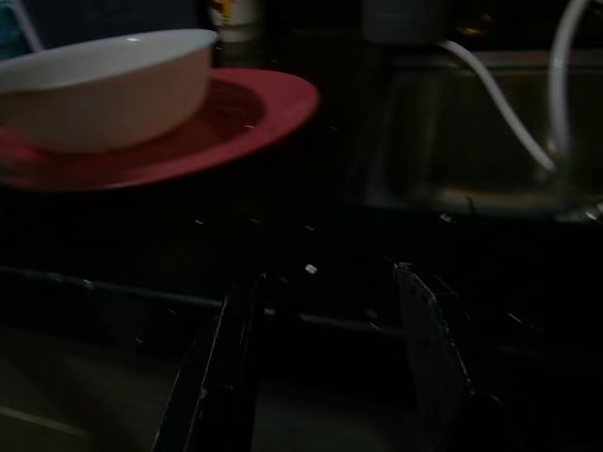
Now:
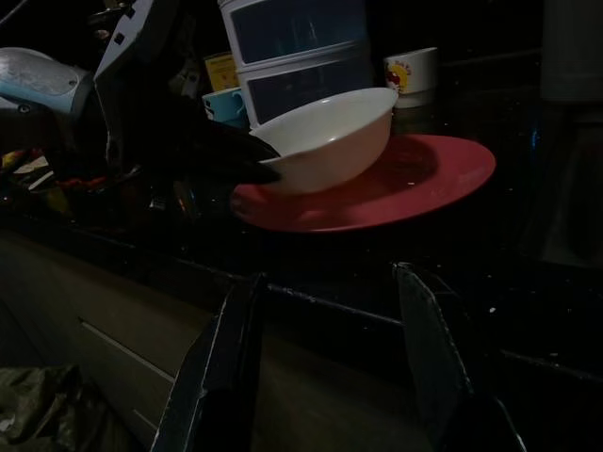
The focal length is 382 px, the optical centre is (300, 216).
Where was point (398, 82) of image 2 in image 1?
[222, 10]
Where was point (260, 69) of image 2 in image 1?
out of view
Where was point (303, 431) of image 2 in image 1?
[133, 422]
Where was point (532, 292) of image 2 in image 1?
[352, 242]
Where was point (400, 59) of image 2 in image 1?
out of view
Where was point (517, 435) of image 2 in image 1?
on the gripper
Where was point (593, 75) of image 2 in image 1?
[403, 18]
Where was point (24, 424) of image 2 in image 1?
out of view
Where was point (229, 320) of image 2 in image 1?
on the gripper
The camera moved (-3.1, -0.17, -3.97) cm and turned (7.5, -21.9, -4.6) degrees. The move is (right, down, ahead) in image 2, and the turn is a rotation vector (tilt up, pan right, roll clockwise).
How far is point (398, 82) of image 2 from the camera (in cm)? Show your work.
In image 1: (222, 10)
Lens distortion: small
Corrected for the turn = (222, 10) rotated by (-7.5, 21.9, 4.6) degrees = (384, 71)
Shift in x = 384 - 398 = -14 px
Pixels from centre = 384 - 300 = 84 px
Depth = (focal length · move right - pixels from centre · move ahead) / shift = (382 · (-3.1) - 84 · (-3.97)) / (-14) = (-1184.2 - (-333.48)) / (-14) = -850.72 / (-14) = 60.8 cm
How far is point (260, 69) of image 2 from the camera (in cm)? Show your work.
In image 1: out of view, so can't triangulate
Estimated depth ≈ 60.6 cm
